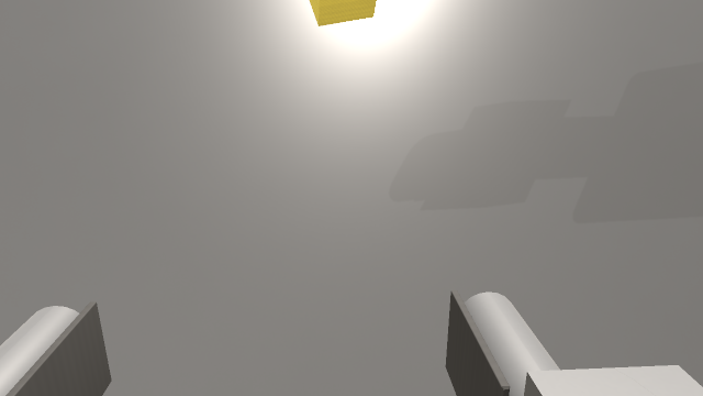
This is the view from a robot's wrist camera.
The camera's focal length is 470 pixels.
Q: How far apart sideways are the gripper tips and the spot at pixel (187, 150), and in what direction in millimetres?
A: left: 46mm
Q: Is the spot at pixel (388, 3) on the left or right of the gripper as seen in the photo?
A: right
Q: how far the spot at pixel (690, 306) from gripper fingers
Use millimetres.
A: about 172mm
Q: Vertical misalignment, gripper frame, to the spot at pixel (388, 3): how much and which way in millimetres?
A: up: 77mm
